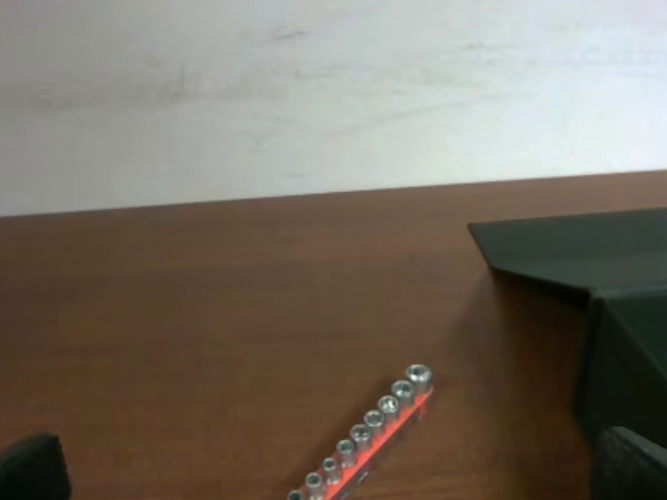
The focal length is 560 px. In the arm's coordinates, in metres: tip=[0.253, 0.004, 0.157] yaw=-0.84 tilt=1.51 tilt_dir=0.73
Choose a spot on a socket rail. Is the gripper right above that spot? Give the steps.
Socket rail: pixel (386, 423)
Spot straight below the gripper: below the image
Error right in the image ≈ 0.022 m
Error up in the image ≈ 0.159 m
Image right, in the arm's axes = (cos(yaw), sin(yaw)) = (cos(-0.84), sin(-0.84)) = (0.667, -0.745)
Image up, in the arm's axes = (-sin(yaw), cos(yaw)) = (0.745, 0.667)
Move = error right * image right + error up * image up = 0.022 * (0.667, -0.745) + 0.159 * (0.745, 0.667) = (0.133, 0.090) m
New position = tip + move = (0.253, 0.004) + (0.133, 0.090) = (0.386, 0.094) m
Distance to move = sqrt(0.133^2 + 0.090^2) = 0.161 m
Lined up (within 0.02 m)? 0.161 >= 0.02, so no
